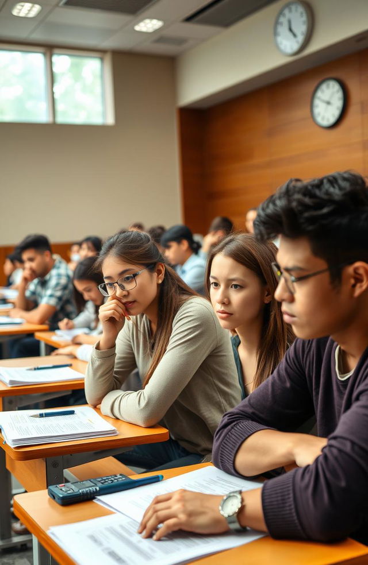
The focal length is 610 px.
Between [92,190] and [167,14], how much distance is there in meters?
2.71

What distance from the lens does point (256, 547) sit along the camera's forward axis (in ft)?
3.39

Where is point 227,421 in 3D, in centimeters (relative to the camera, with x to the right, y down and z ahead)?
(10, 32, 139)

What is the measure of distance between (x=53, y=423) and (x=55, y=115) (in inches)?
284

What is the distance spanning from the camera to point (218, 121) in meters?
8.66

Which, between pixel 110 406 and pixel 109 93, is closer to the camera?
pixel 110 406

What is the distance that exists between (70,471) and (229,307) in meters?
0.77

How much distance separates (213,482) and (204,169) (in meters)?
8.15

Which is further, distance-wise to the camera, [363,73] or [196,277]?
[363,73]

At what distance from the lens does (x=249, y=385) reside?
6.65 feet

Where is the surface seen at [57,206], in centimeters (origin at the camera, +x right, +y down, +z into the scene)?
(-176, -106, 842)

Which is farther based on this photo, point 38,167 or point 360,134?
point 38,167

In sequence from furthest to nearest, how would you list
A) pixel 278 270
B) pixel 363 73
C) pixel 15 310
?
pixel 363 73
pixel 15 310
pixel 278 270

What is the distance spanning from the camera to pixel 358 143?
6230mm

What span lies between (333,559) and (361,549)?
0.07 m

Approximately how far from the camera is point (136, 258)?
2.18 meters

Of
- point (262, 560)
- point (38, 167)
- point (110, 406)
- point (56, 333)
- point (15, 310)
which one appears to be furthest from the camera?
point (38, 167)

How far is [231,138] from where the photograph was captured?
8391mm

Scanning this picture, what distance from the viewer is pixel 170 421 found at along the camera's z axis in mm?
2158

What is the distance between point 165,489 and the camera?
4.17ft

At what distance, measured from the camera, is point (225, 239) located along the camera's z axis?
2012mm

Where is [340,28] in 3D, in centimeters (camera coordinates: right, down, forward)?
(149, -241, 577)

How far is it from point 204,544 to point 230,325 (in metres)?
0.94
